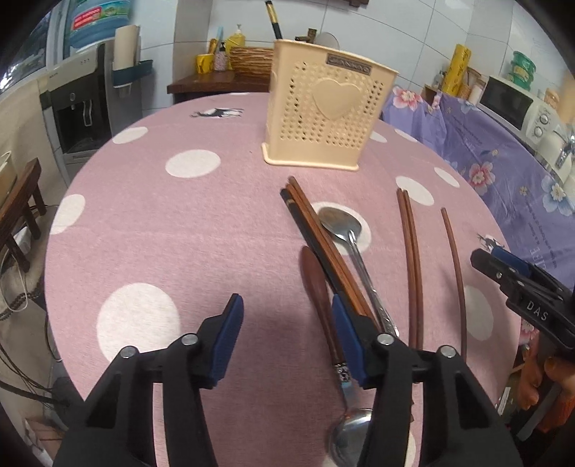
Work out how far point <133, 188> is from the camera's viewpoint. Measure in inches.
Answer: 8.0 in.
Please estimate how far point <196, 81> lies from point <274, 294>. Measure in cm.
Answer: 88.7 cm.
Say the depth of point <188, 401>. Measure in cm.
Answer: 4.6 cm.
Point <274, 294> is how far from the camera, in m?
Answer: 0.155 m.
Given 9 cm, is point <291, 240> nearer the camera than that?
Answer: Nope.
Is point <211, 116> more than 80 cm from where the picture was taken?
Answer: Nope.
